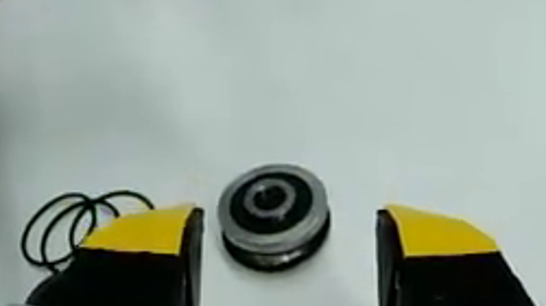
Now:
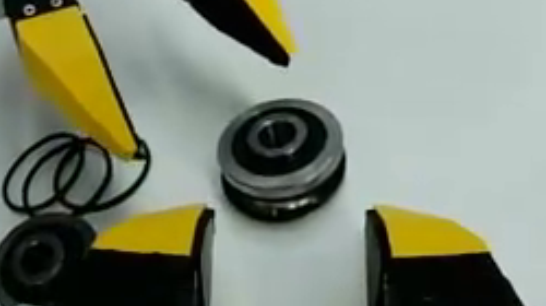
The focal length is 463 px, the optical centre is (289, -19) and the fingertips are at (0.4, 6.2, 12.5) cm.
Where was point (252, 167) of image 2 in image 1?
[248, 226]
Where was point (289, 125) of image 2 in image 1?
[279, 190]
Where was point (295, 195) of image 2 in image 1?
[286, 250]
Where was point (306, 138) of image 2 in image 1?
[295, 201]
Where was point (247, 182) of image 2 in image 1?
[244, 239]
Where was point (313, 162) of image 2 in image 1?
[301, 222]
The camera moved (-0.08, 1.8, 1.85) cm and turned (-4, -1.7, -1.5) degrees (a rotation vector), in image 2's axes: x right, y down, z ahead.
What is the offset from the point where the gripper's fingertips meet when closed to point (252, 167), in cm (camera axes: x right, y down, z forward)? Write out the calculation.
In image 1: (248, 226)
Lens distortion: too large to triangulate
Estimated depth ≈ 13.6 cm
Right of the camera ≈ -1.2 cm
Down from the camera ≈ 5.8 cm
From the fingertips = (right, down, depth) - fingertips = (-1.2, 5.8, 13.6) - (0.4, 6.2, 12.5) = (-1.6, -0.4, 1.1) cm
If I closed now, would that point be between the fingertips? maybe
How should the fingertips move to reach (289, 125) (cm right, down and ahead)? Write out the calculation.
In image 1: (279, 190)
Lens distortion: too large to triangulate
Estimated depth ≈ 14.7 cm
Right of the camera = (x - centre x) * depth / focal length = (289 - 289) * 14.7 / 463 = 0.0 cm
Down from the camera = (y - centre y) * depth / focal length = (125 - (-19)) * 14.7 / 463 = 4.6 cm
From the fingertips = (right, down, depth) - fingertips = (0.0, 4.6, 14.7) - (0.4, 6.2, 12.5) = (-0.4, -1.6, 2.2) cm
If I closed now, would that point be between the fingertips? no
